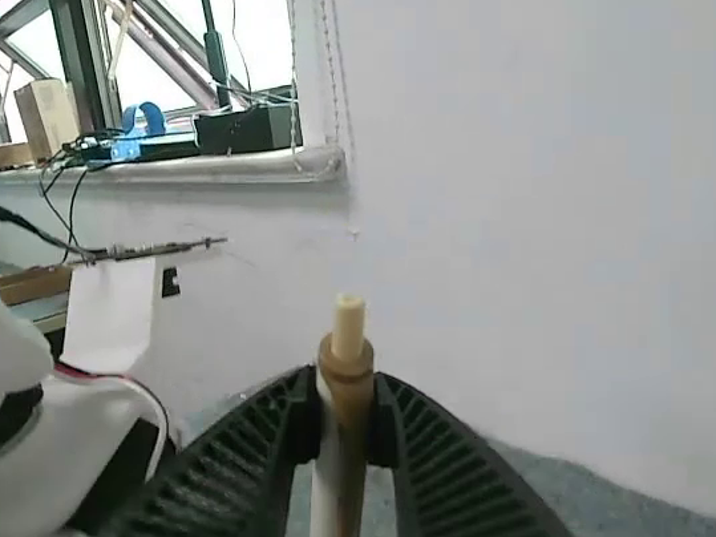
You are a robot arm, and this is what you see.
In camera coordinates, the spot at [660, 103] has a depth of 371 mm.
In the real scene, the spot at [674, 141] and the spot at [703, 499] are separated by 247 mm, point to point.
The camera is separated from the spot at [71, 16] by 1330 mm.
The scene depth at the spot at [711, 141] is 354 mm.
The camera sees the spot at [659, 529] at a depth of 406 mm.
The distance separating the spot at [268, 251] and the spot at [659, 529] is roughly 499 mm.
The spot at [674, 141] has a depth from the camera of 369 mm.
